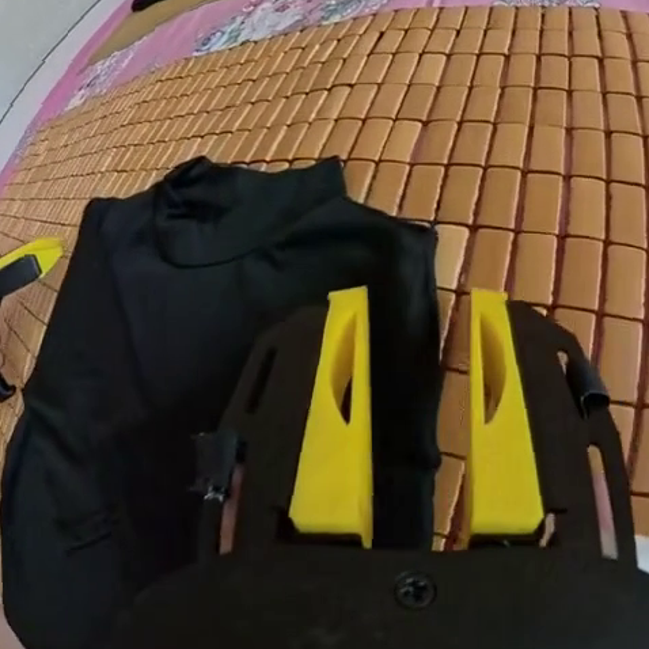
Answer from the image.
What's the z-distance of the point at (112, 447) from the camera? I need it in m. It's about 0.256 m away.
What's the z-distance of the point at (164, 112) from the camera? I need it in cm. It's 39.8 cm away.
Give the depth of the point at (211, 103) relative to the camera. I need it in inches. I'd estimate 13.8 in.
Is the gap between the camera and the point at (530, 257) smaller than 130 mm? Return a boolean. False
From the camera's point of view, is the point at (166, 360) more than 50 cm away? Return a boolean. False
